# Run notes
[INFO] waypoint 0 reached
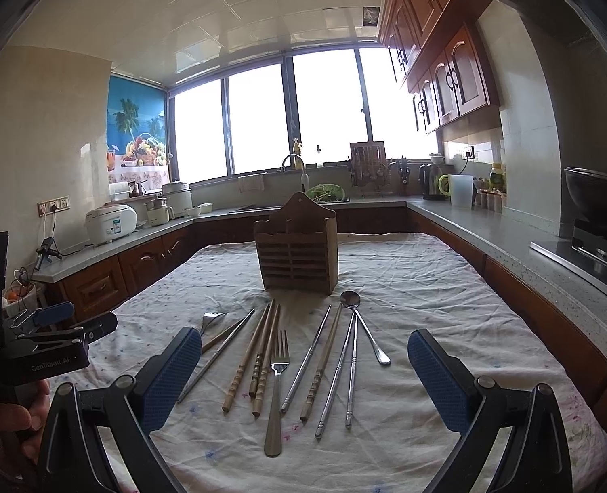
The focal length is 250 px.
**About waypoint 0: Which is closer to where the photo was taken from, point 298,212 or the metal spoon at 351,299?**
the metal spoon at 351,299

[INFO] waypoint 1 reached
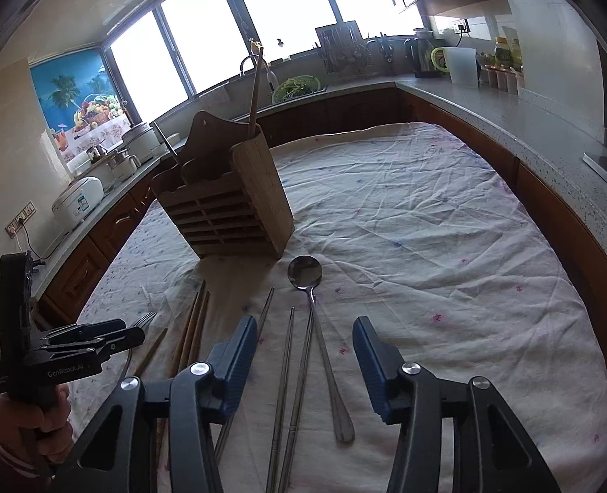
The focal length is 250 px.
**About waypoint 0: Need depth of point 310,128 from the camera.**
about 206 cm

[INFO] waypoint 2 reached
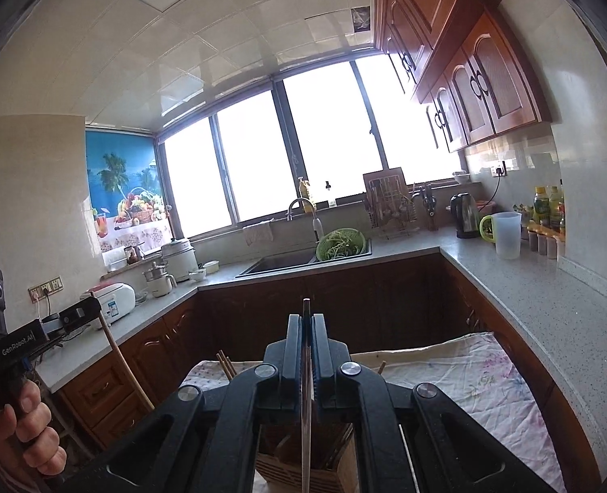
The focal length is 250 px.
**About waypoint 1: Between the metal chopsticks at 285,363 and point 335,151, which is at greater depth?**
point 335,151

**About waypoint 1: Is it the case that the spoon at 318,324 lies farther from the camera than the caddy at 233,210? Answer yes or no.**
no

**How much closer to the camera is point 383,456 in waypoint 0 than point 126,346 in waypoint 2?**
74 cm

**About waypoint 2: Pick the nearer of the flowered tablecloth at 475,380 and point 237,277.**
the flowered tablecloth at 475,380

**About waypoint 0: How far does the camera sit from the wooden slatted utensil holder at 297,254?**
about 46 cm

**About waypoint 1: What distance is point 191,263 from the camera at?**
about 35 cm

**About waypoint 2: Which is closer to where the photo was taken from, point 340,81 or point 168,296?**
point 168,296

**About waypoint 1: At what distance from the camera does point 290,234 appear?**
about 32 cm

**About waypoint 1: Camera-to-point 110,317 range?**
about 31 cm

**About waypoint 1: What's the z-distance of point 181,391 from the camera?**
about 6 cm

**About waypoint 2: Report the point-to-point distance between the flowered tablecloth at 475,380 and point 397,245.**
about 99 cm

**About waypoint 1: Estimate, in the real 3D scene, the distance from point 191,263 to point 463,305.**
about 35 cm

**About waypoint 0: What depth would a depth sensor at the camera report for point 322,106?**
about 199 cm

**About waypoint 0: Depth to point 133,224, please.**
about 133 cm

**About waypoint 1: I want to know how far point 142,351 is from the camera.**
about 24 cm

